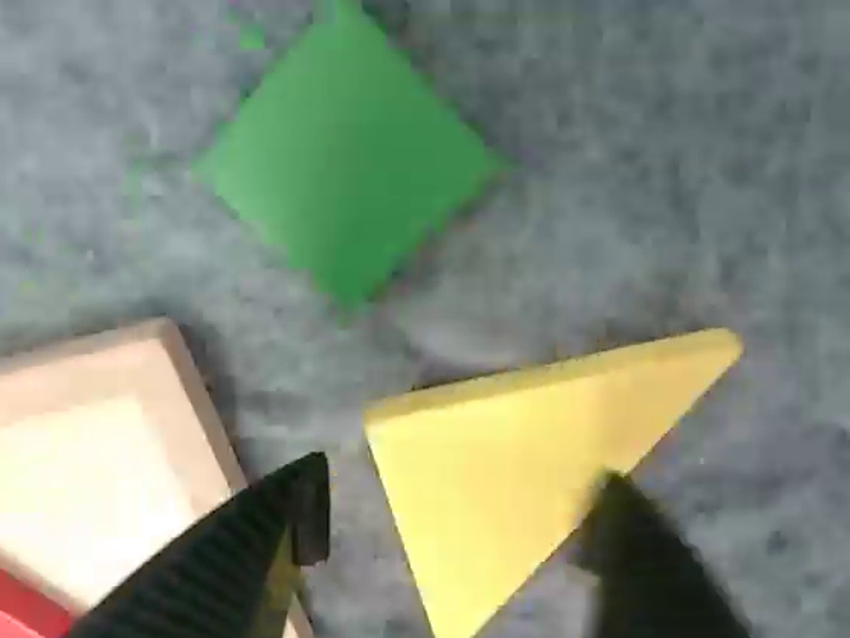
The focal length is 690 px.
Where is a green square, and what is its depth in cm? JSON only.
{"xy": [345, 151], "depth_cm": 11.4}
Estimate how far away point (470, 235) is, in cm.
13.0
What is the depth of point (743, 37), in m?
0.11
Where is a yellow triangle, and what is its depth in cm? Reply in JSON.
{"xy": [531, 457], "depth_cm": 13.2}
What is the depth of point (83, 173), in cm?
12.8
